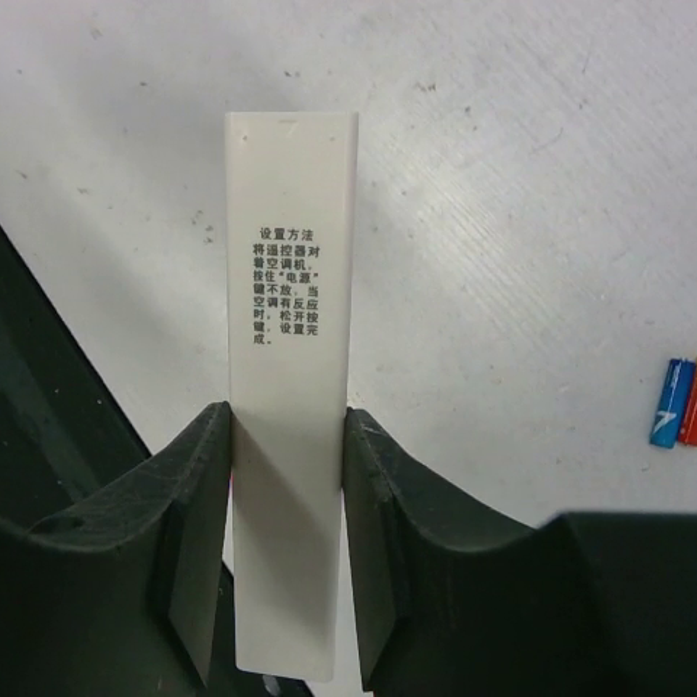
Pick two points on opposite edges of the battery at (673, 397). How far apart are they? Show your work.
Physical span ≈ 4.3 cm
Endpoints: (661, 447), (684, 358)
Span in the image = √((684 - 661)² + (447 - 358)²) = 92 px
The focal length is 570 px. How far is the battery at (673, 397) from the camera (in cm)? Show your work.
Depth = focal length · physical span / span in the image = 570 · 4.3 / 92 = 26.6 cm
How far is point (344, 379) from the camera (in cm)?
12.8
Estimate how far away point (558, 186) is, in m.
0.290
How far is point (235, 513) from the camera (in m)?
0.140
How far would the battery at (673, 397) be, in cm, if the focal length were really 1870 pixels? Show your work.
Depth = focal length · physical span / span in the image = 1870 · 4.3 / 92 = 87.4 cm
